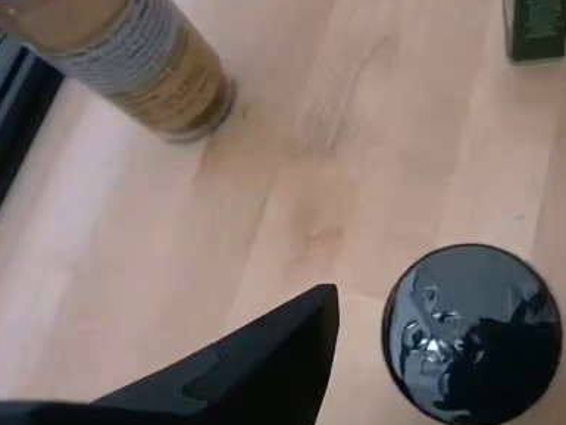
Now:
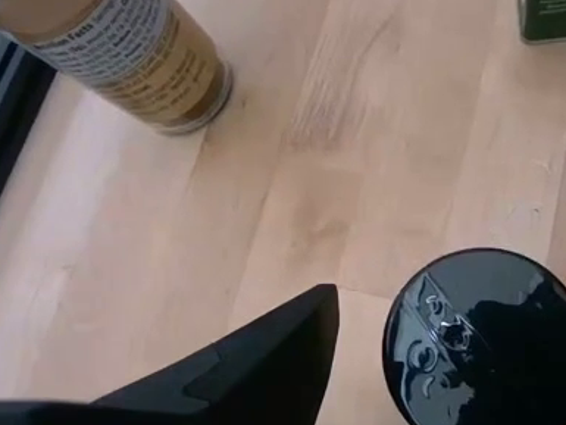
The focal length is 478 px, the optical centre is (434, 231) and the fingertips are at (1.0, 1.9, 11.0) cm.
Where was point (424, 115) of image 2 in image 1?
[416, 128]
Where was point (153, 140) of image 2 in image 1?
[158, 146]
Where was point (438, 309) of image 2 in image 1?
[431, 296]
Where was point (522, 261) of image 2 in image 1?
[507, 257]
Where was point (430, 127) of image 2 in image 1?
[421, 139]
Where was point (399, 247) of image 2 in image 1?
[391, 251]
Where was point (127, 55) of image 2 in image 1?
[139, 67]
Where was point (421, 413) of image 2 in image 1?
[415, 387]
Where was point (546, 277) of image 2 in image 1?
[529, 273]
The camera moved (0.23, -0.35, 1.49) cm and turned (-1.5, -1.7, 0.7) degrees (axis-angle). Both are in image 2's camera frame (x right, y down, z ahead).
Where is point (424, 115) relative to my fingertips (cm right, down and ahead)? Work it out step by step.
In image 1: (416, 128)
Lens distortion: small
Without the rotation = (416, 128) rotated by (1.5, 1.7, -0.7) degrees = (429, 115)
Disparity in x = 429 - 424 = 5 px, too small to triangulate
Depth: about 23.8 cm
Right of the camera = (x - centre x) * depth / focal length = (424 - 434) * 23.8 / 478 = -0.5 cm
Down from the camera = (y - centre y) * depth / focal length = (115 - 231) * 23.8 / 478 = -5.8 cm
From the fingertips = (right, down, depth) - fingertips = (-0.5, -5.8, 23.8) - (1.0, 1.9, 11.0) = (-1.5, -7.7, 12.8) cm
Between the fingers? no
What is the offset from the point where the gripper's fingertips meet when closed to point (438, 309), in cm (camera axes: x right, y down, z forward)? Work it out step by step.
In image 1: (431, 296)
Lens distortion: small
Without the rotation = (431, 296) rotated by (1.5, 1.7, -0.7) degrees = (446, 283)
Disparity in y = 283 - 309 = -26 px
Pixels from centre = 283 - 231 = 52 px
Depth = (focal length * move down - pixels from centre * move ahead) / disparity = (478 * (-0.35) - 52 * 1.49) / (-26) = (-167.3 - 77.48) / (-26) = -244.78 / (-26) = 9.4 cm
Right of the camera = (x - centre x) * depth / focal length = (438 - 434) * 9.4 / 478 = 0.1 cm
Down from the camera = (y - centre y) * depth / focal length = (309 - 231) * 9.4 / 478 = 1.5 cm
From the fingertips = (right, down, depth) - fingertips = (0.1, 1.5, 9.4) - (1.0, 1.9, 11.0) = (-0.9, -0.4, -1.6) cm
Between the fingers? yes
